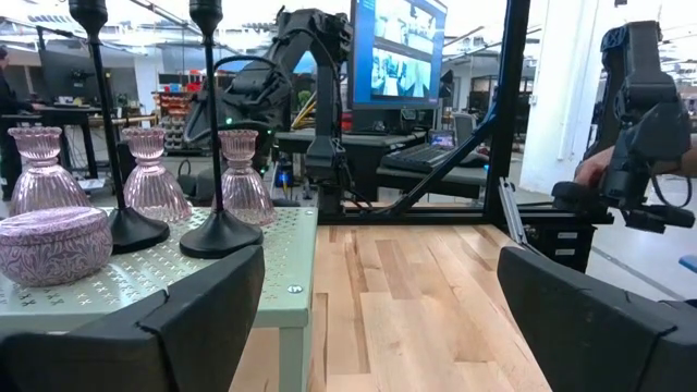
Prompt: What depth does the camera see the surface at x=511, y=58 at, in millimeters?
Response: Depth: 671 mm.

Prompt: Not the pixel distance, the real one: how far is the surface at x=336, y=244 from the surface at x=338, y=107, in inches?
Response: Close to 10.4 in.

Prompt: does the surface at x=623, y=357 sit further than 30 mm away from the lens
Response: yes

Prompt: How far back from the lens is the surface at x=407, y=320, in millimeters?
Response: That's 407 mm.

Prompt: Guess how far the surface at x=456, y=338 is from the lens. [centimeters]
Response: 37.8 cm.

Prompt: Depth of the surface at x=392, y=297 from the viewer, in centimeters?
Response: Close to 45.0 cm.

